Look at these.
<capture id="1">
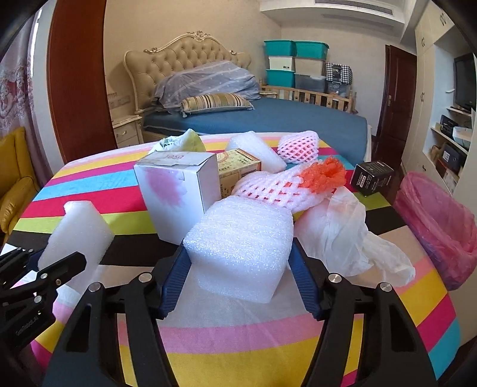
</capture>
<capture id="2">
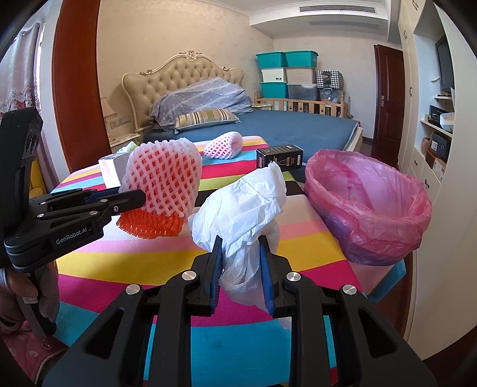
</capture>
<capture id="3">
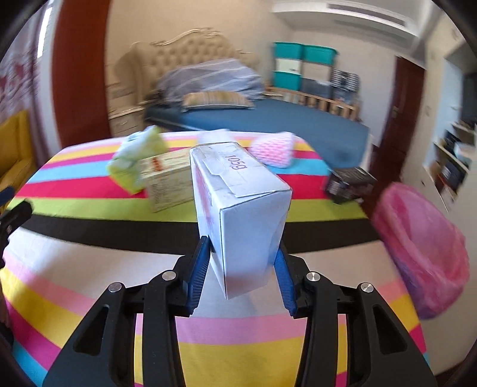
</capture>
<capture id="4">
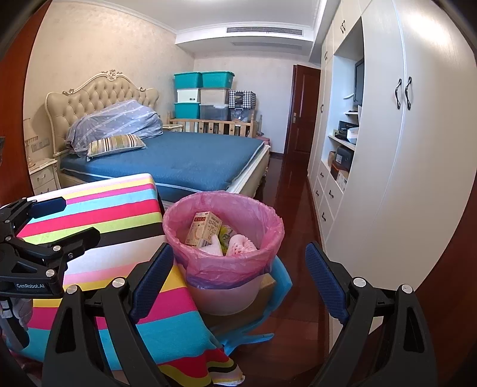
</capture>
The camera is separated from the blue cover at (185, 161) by 46 in.
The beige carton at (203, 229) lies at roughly 15 in from the camera.
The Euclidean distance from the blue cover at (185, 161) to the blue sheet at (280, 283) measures 38 in.
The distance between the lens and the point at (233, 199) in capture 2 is 4 in.
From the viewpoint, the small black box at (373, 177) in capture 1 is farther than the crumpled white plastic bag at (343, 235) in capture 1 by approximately 4 in.
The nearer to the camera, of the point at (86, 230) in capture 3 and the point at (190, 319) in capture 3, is the point at (190, 319) in capture 3.
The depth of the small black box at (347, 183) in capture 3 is 9 in.
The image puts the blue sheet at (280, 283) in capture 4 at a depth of 19 in.
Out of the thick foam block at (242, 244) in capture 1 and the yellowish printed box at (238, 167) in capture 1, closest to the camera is the thick foam block.
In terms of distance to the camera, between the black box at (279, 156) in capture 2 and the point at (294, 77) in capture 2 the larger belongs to the point at (294, 77) in capture 2.
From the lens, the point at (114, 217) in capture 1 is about 8 in away.
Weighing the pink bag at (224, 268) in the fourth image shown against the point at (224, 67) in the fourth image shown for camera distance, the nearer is the pink bag at (224, 268) in the fourth image shown.
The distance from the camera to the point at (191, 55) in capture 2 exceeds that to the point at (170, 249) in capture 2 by 69 in.
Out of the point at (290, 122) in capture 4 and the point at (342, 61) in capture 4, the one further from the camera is the point at (290, 122) in capture 4.
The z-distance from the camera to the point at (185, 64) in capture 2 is 75 in.
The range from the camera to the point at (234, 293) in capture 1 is 5 in.
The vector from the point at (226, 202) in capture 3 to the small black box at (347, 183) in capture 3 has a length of 9 in.
